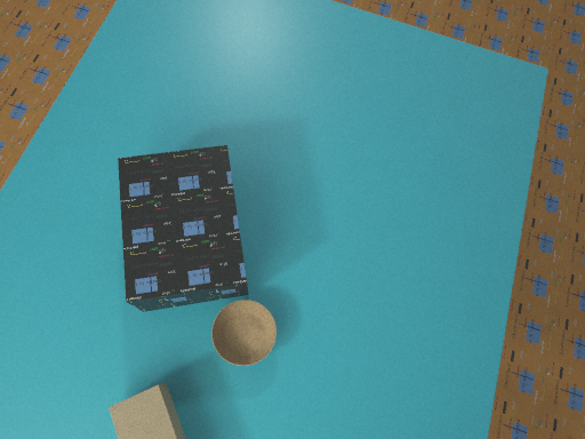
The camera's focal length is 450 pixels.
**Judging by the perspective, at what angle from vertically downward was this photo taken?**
Approximately 20°

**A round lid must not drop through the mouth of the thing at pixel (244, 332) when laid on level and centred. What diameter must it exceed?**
Approximately 111 mm

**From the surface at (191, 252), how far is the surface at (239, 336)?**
Approximately 187 mm

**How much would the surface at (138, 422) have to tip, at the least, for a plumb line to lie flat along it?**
Approximately 90°

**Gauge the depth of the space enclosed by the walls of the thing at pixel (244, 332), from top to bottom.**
Approximately 30 mm

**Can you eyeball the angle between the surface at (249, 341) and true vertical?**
Approximately 90°

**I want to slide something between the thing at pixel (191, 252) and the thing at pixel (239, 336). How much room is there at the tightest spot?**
Approximately 13 mm

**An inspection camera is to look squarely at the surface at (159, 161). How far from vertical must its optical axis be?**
Approximately 0°

